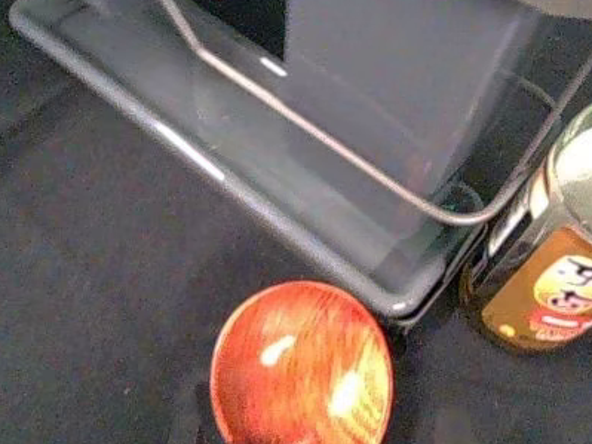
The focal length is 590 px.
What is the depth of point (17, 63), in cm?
26.3
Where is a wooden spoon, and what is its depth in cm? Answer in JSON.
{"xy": [303, 379], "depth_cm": 19.8}
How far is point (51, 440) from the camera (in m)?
0.205
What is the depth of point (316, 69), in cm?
16.9
